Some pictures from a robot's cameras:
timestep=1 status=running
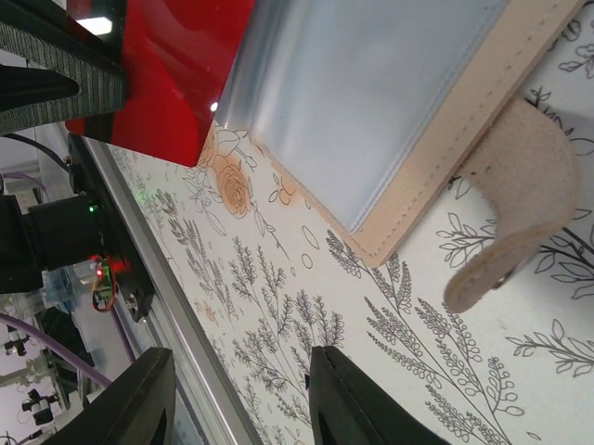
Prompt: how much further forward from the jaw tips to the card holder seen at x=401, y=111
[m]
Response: 0.040 m

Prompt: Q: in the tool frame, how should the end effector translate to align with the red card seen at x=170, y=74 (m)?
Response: 0.027 m left / 0.060 m up

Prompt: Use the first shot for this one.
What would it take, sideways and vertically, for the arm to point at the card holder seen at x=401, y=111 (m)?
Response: 0.041 m right / 0.053 m up

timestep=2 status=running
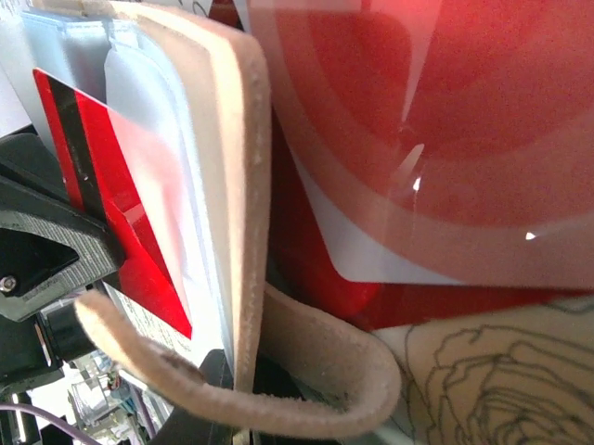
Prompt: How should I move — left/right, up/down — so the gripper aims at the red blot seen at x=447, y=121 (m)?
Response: 0.018 m right / 0.065 m up

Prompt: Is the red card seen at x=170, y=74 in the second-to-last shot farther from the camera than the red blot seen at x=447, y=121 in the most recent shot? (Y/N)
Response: Y

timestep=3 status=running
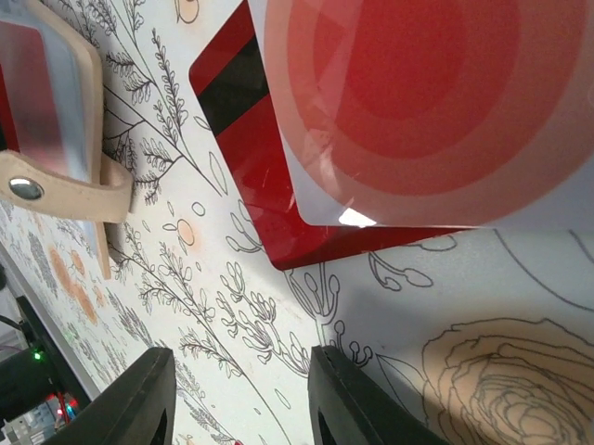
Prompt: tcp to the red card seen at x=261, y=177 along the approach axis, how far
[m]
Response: 0.014 m

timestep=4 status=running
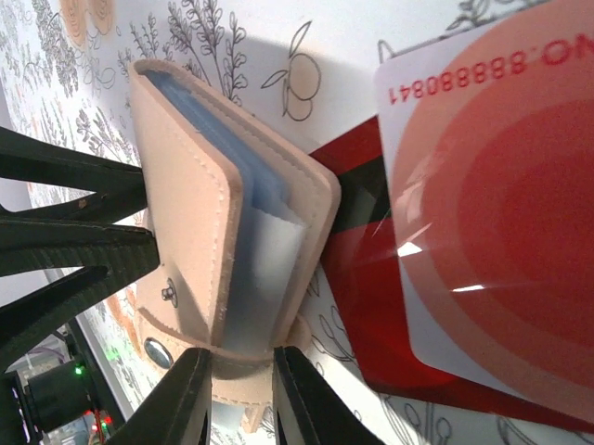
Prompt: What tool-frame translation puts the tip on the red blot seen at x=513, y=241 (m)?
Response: 0.037 m right / 0.046 m up / 0.022 m back

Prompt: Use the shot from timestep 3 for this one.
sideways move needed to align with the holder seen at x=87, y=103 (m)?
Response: 0.053 m left

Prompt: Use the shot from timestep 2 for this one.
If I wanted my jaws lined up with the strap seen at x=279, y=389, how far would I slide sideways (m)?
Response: 0.006 m right

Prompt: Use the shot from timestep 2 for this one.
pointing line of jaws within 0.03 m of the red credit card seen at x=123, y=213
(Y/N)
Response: N

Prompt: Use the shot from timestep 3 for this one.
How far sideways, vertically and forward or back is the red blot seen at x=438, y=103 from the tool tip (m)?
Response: 0.027 m right / 0.063 m up / 0.013 m back

